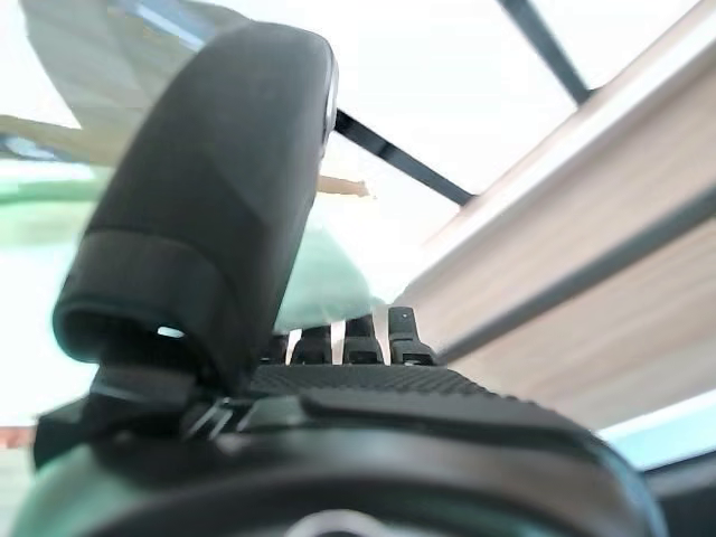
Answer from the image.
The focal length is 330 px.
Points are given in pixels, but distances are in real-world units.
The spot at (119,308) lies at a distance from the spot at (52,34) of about 4.6 inches.
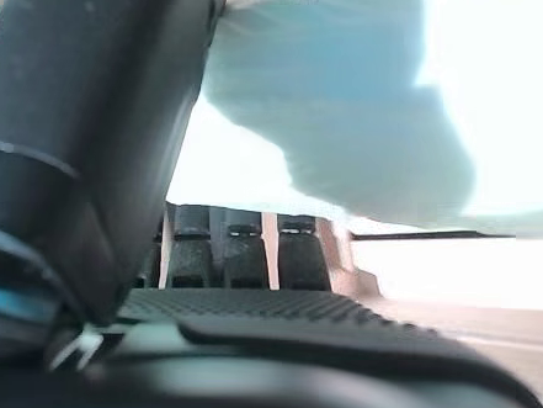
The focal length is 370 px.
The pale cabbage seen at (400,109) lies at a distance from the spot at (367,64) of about 0.6 inches.
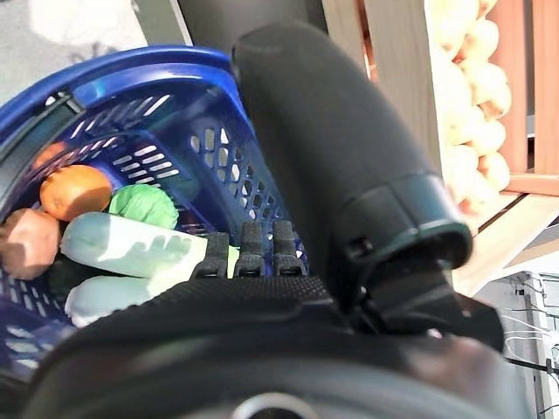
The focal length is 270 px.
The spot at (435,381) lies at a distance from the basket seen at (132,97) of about 9.7 inches.
